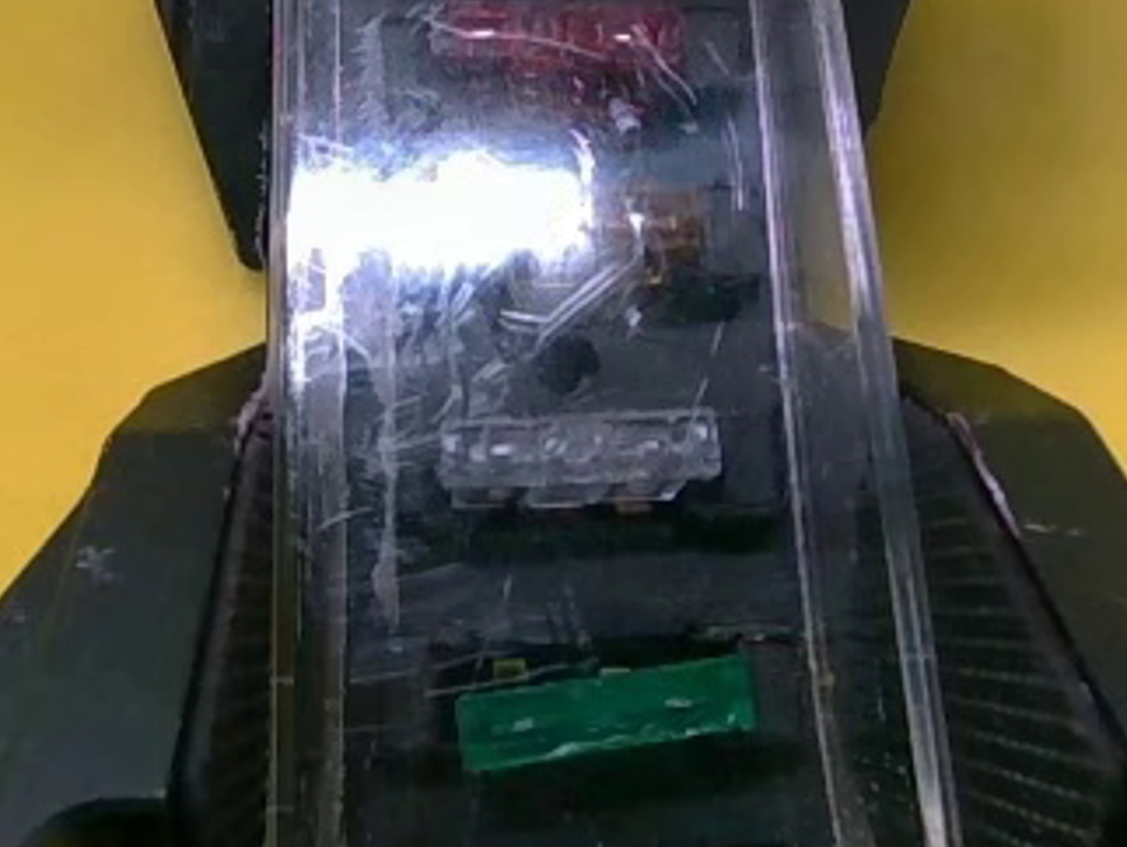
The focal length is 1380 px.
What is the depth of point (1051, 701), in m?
0.064
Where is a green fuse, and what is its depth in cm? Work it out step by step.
Pixel: (687, 701)
Endpoints: (459, 735), (749, 688)
Apparent size = sqrt((749 - 459)**2 + (735 - 688)**2) = 294 px
Actual size ~ 1.8 cm
Depth = focal length * actual size / apparent size = 1380 * 1.8 / 294 = 8.4 cm
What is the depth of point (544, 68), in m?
0.100
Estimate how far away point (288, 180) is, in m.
0.096
